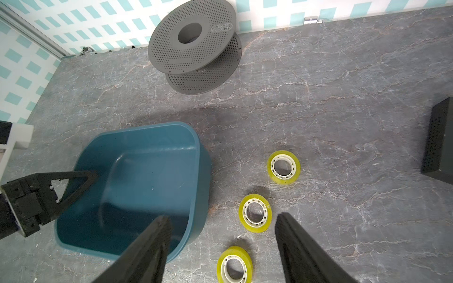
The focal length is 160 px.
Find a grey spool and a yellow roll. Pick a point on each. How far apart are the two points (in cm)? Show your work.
Grey spool: at (194, 46), depth ≈ 30.9 cm
Yellow roll: at (257, 227), depth ≈ 22.3 cm
Difference across the image ≈ 30.2 cm
Depth difference = 30.9 - 22.3 = 8.6 cm
Straight-line distance = √(difference across the image² + depth difference²) = √(30.2² + 8.6²) = 31.4 cm
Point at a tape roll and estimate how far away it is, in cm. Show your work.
Location: (235, 252)
Edge pixels: (217, 264), (252, 264)
Apparent span = 252 - 217 = 35 px
Real span ≈ 4.9 cm
Depth = focal length × real span / apparent span = 160 × 4.9 / 35 = 22.4 cm
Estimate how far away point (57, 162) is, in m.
0.405
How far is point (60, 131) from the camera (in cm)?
44.6
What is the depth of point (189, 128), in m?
0.230
